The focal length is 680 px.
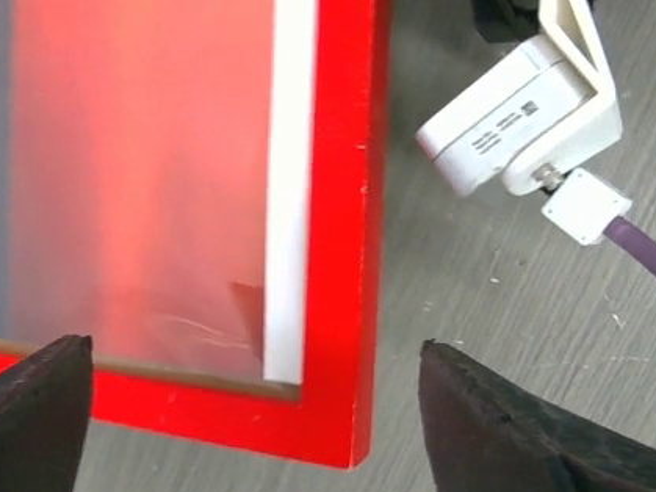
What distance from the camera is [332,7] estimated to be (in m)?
0.22

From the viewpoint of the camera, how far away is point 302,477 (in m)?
0.36

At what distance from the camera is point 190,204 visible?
10.06 inches

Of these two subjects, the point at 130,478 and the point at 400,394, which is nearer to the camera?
the point at 400,394

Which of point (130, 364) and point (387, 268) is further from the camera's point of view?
point (387, 268)

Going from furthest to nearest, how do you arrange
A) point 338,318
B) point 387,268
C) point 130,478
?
point 130,478 > point 387,268 > point 338,318

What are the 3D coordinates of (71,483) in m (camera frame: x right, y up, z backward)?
(-0.051, -0.047, -0.128)

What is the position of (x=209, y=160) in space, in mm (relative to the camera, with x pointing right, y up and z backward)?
(-45, 32, -251)

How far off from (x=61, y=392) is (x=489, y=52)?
25.8 cm

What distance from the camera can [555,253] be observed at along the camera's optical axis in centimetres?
32.3

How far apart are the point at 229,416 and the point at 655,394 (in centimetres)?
20.4

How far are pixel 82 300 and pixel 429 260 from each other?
0.16 meters

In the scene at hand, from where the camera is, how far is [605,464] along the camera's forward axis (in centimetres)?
8.1

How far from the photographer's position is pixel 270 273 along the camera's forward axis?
234mm

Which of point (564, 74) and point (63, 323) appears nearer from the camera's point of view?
point (564, 74)

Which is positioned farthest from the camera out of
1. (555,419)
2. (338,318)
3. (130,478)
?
(130,478)

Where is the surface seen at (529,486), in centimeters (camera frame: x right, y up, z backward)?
(2.6, -3.1, -8.9)

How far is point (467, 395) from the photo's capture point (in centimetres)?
11.4

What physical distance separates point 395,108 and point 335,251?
12.8cm

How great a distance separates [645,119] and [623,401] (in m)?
0.13

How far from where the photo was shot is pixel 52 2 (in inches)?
10.93

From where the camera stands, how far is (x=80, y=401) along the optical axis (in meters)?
0.14
